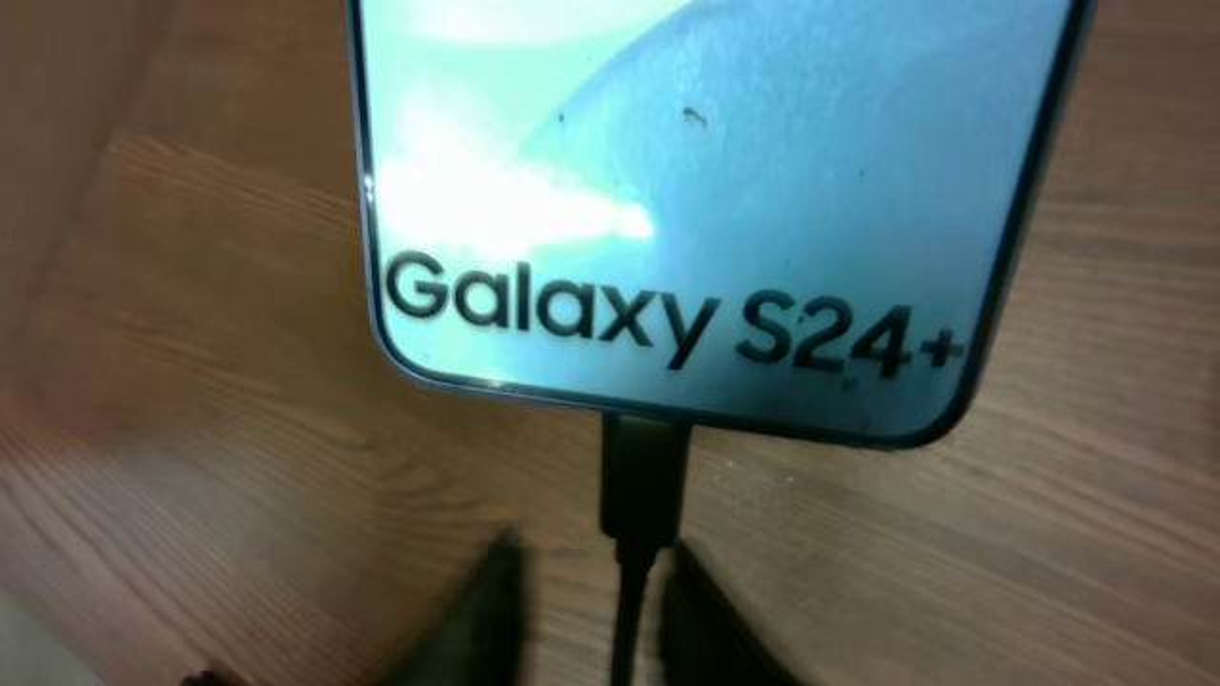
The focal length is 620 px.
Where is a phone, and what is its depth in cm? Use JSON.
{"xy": [700, 189], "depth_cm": 6.6}
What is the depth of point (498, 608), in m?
0.069
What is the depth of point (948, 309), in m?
0.066
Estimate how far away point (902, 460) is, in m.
0.326
